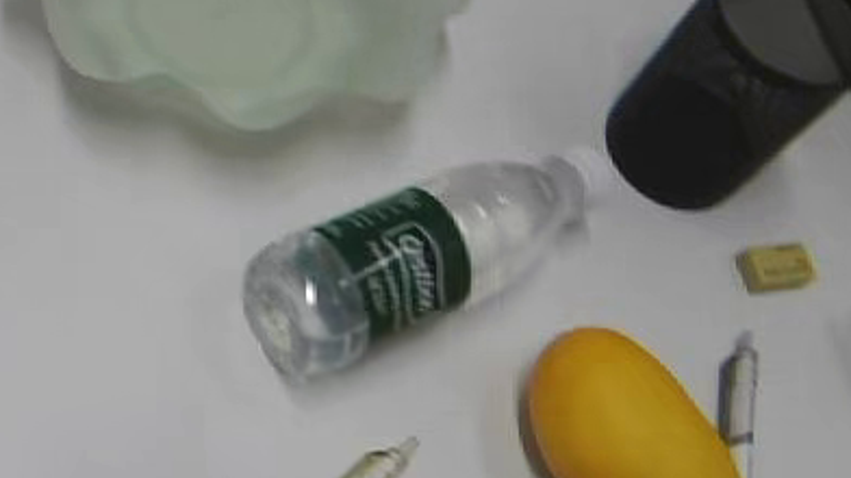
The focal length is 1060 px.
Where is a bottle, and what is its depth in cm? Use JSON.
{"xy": [422, 253], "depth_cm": 42.6}
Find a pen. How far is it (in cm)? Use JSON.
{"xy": [374, 470], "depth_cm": 43.6}
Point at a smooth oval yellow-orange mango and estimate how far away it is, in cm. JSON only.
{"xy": [626, 442], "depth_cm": 41.8}
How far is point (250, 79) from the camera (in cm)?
50.7
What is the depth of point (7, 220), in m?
0.46
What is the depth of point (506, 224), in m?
0.45
